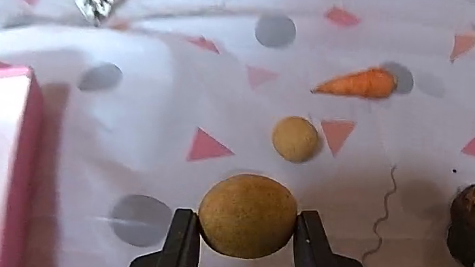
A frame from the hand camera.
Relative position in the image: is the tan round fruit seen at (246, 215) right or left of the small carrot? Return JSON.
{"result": "left"}
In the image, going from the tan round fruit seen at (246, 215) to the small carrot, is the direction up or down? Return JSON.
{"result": "up"}
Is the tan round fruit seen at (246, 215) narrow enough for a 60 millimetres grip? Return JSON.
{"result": true}
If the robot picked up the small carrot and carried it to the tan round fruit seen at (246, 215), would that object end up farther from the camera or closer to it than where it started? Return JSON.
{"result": "closer"}
